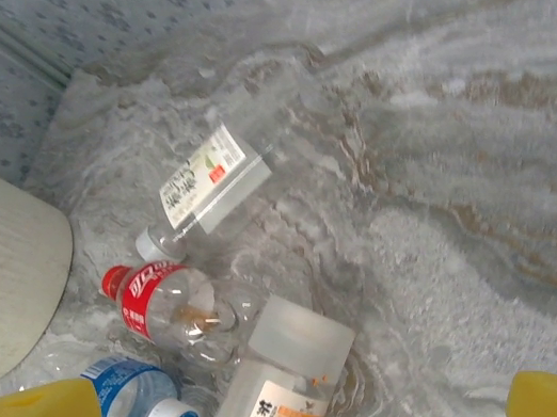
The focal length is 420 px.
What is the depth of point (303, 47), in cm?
40.3
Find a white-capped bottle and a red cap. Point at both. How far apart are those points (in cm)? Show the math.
White-capped bottle: at (272, 411), depth ~ 21.9 cm
Red cap: at (113, 277), depth ~ 34.2 cm
Gap across the image ~ 15.1 cm
Depth gap = 34.2 - 21.9 = 12.3 cm
Distance = sqrt(gap across the image**2 + depth gap**2) = sqrt(15.1**2 + 12.3**2) = 19.5 cm
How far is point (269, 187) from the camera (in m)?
0.36
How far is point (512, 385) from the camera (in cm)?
9.3
